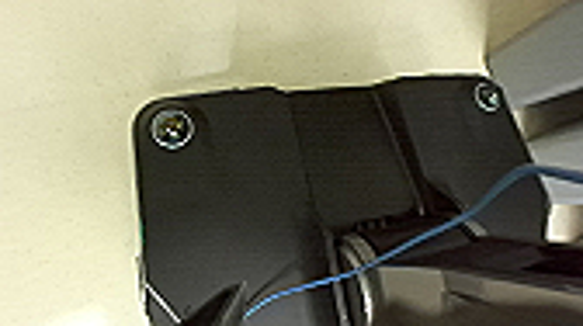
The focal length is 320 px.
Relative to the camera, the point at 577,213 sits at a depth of 999 millimeters.
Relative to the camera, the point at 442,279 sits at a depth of 265 millimeters.
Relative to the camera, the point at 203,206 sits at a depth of 415 millimeters.
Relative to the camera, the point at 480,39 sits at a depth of 977 millimeters.
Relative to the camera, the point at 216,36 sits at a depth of 783 millimeters.
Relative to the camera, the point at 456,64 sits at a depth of 942 millimeters.
